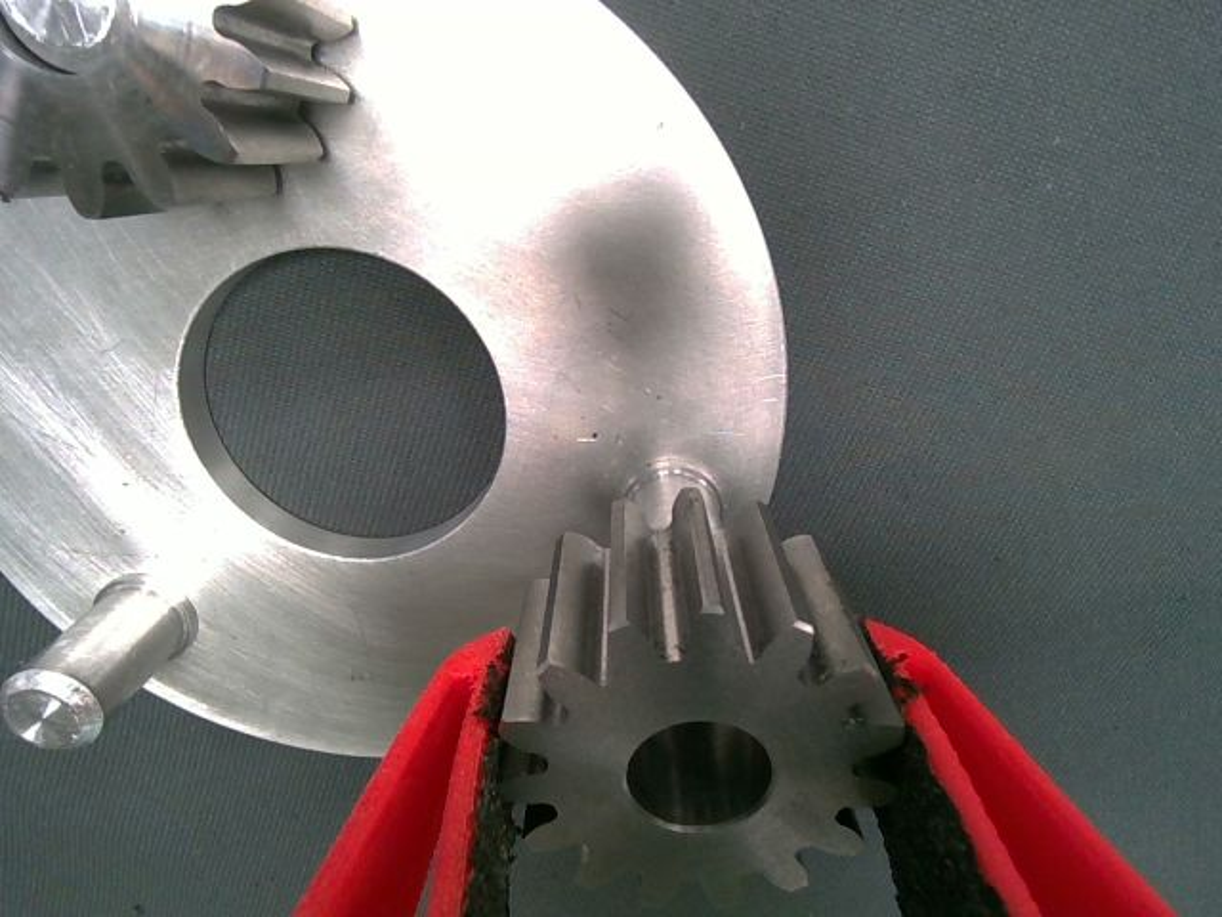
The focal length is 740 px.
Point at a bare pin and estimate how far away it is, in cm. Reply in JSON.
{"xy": [86, 677], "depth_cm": 10.3}
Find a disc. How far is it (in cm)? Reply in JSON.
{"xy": [575, 251], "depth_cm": 10.0}
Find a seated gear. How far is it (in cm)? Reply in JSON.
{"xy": [174, 98], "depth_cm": 6.9}
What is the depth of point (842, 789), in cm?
7.7
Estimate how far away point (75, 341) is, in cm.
10.6
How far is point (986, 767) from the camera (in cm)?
6.7
